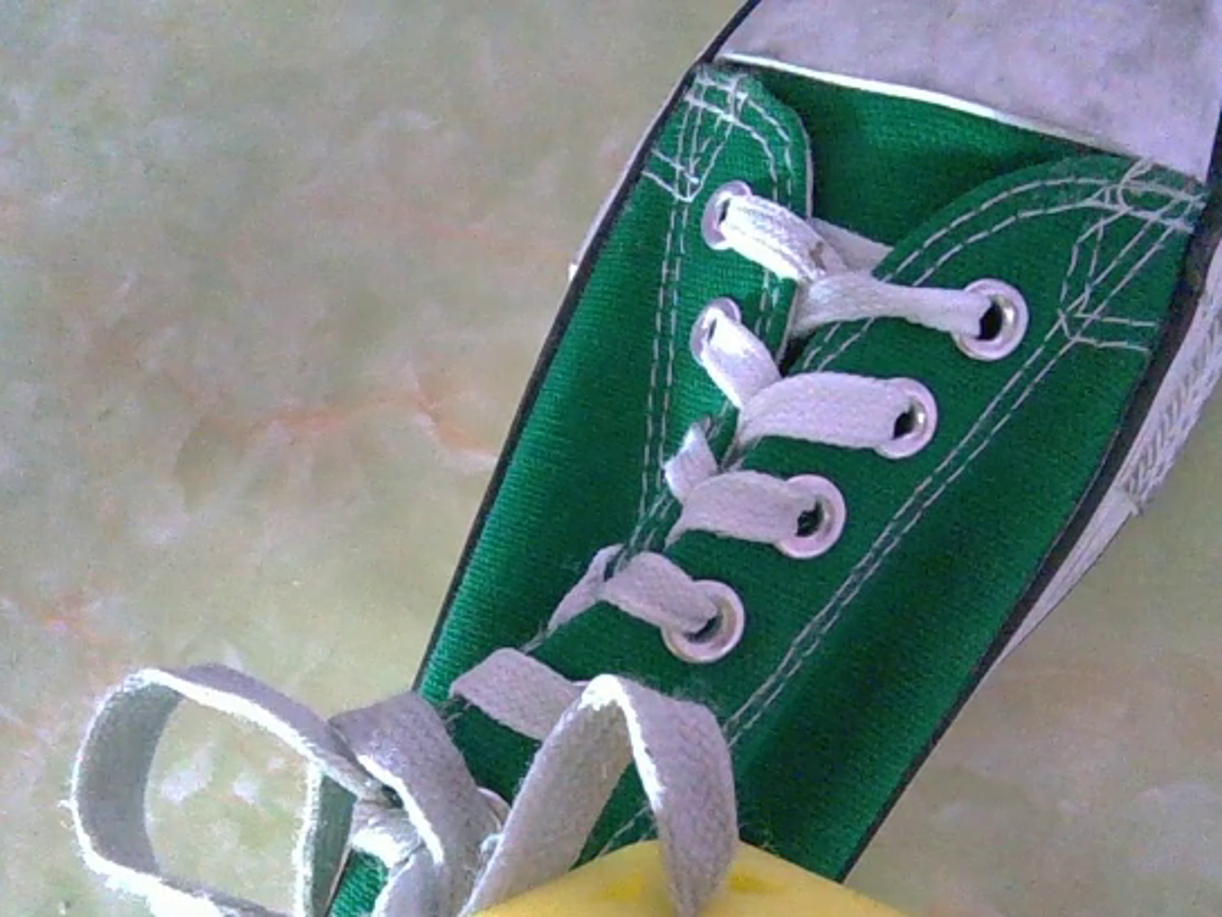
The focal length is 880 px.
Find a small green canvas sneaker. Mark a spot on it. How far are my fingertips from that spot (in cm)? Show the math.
Where the fingertips would meet: pixel (685, 883), depth: about 9.3 cm
Small green canvas sneaker: pixel (899, 320), depth: about 10.5 cm
Ahead = object depth - fingertip depth = 10.5 - 9.3 = 1.2 cm
Right of the fingertips: about 2.6 cm
Down from the fingertips: about -6.3 cm
Total distance = sqrt(ahead^2 + right^2 + down^2) = sqrt(1.2^2 + 2.6^2 + (-6.3)^2) = 6.9 cm
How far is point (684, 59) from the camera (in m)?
0.168
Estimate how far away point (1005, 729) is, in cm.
13.4
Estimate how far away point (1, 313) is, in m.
0.210
